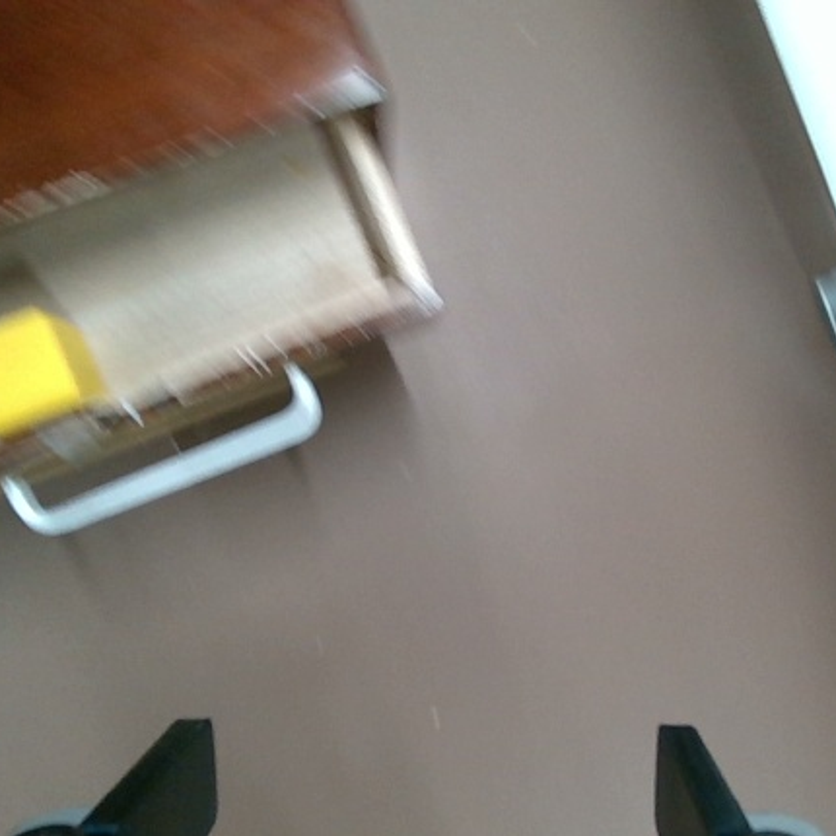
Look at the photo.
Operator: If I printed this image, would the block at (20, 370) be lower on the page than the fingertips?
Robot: no
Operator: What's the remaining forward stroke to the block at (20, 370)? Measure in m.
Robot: 0.228m
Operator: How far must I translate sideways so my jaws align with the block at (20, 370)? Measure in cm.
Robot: left 22.7cm
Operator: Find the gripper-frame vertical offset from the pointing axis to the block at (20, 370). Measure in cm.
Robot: up 8.5cm
